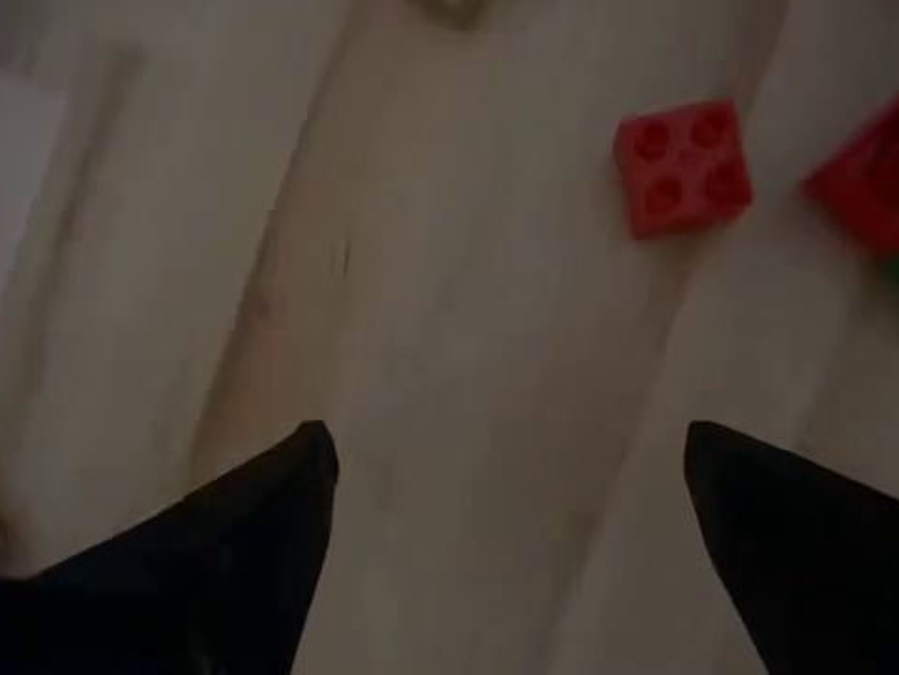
Input: Is 20 cm more than the distance from the fingertips to the small red brick near column 680, row 167? Return a boolean.
Output: true
